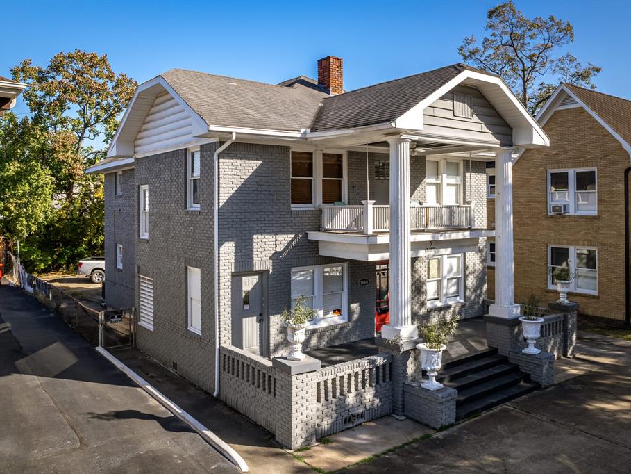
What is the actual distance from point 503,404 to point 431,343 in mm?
2504

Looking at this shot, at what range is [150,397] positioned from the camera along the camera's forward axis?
11.4 m

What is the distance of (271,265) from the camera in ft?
40.1

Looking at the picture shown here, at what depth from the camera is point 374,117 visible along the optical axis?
11075mm

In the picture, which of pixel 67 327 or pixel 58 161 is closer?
pixel 67 327

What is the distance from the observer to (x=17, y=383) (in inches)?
477

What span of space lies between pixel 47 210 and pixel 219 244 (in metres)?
24.8

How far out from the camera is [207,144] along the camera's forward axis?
1185 cm

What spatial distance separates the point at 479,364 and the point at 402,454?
13.5 feet

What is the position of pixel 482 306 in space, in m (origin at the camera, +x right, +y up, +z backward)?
(5.68, -2.35, -17.59)

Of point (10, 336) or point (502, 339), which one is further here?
point (10, 336)

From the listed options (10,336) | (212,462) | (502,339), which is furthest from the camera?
(10,336)

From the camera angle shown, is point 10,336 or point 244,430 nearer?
point 244,430

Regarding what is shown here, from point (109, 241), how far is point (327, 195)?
13.1 meters

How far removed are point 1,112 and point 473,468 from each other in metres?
10.5

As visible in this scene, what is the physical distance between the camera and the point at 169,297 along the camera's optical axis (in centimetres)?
1382

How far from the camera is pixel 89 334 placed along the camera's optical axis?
1679 centimetres

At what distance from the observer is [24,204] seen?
30736 millimetres

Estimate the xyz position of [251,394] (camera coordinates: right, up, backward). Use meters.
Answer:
(-1.28, -3.15, -10.25)

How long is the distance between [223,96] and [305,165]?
2.62 m

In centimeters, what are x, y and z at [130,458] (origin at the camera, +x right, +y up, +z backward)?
(-311, -371, -853)

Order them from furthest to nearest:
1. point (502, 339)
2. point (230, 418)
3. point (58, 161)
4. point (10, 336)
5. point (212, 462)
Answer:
point (58, 161), point (10, 336), point (502, 339), point (230, 418), point (212, 462)

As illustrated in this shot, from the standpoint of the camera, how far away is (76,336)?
16.7 meters
